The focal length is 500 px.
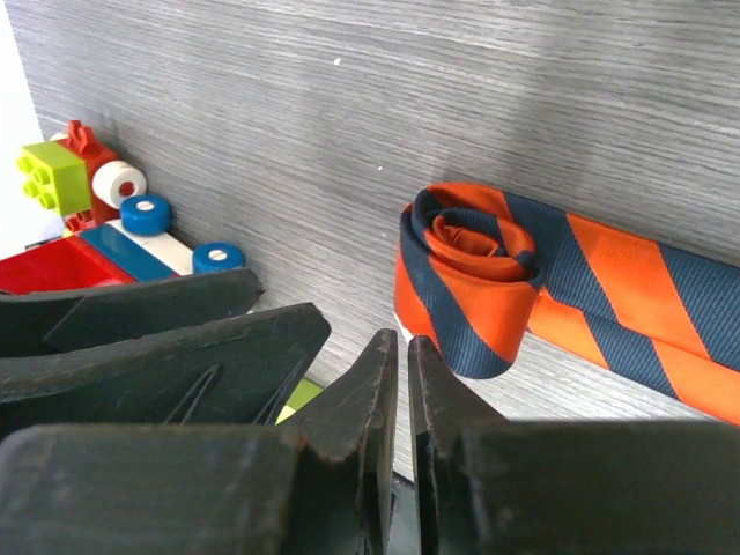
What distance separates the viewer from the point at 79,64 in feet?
1.03

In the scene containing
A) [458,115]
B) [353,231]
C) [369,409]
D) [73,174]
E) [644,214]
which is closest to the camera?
[369,409]

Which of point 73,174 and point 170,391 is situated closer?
point 170,391

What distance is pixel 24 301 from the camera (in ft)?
0.55

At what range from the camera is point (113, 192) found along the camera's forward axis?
12.15 inches

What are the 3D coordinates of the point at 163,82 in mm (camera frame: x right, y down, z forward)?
(-109, -103, 275)

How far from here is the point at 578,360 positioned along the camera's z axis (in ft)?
0.63

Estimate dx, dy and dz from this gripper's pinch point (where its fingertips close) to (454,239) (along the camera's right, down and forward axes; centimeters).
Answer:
(2.0, -3.3, 2.4)

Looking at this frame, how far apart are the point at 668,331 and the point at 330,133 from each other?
155 mm

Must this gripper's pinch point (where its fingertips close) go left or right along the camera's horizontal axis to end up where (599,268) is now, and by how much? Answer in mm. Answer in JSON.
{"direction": "right", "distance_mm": 68}

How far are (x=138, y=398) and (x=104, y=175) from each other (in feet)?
0.72

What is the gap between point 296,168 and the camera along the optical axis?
242mm

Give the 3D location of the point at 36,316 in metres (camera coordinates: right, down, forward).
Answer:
(-0.107, 0.013, 0.170)

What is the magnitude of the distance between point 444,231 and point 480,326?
3.5cm

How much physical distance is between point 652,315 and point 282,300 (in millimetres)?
195

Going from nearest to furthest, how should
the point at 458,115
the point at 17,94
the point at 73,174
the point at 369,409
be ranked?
the point at 369,409 → the point at 458,115 → the point at 73,174 → the point at 17,94

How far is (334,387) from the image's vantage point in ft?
0.33

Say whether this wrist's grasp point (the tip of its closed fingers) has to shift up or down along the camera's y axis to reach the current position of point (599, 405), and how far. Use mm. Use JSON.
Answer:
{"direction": "down", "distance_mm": 32}

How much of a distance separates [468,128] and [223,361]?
116 millimetres

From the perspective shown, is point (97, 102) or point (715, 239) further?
point (97, 102)

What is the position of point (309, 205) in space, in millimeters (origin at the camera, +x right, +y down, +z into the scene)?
(-29, -35, 248)

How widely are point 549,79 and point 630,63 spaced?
2.5cm

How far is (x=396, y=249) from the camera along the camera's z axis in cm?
22.5

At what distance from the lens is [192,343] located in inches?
5.38

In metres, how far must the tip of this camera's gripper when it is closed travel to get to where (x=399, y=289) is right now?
0.04

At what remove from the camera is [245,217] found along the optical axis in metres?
0.28
